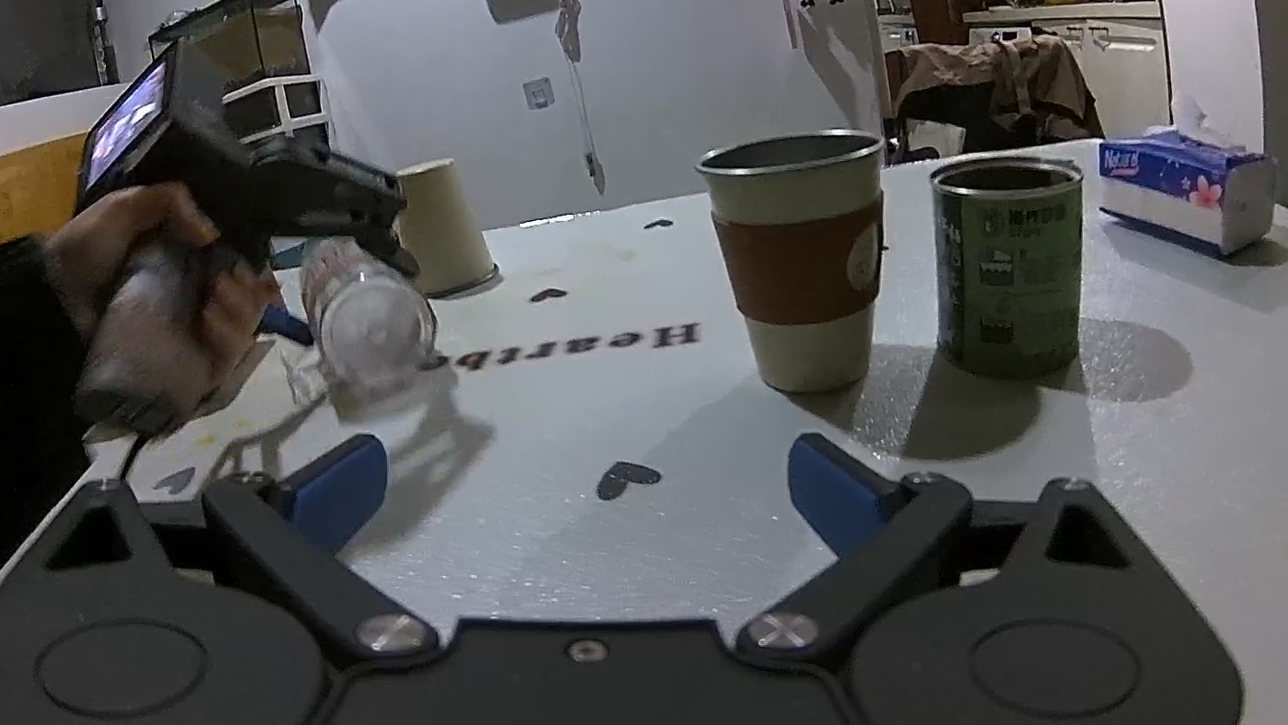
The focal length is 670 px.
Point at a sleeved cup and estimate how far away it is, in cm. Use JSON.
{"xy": [798, 263], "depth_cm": 25.4}
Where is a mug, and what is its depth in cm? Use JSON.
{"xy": [368, 320], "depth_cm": 31.6}
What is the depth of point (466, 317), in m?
0.471
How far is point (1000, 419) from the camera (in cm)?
21.8
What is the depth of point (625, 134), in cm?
126.5
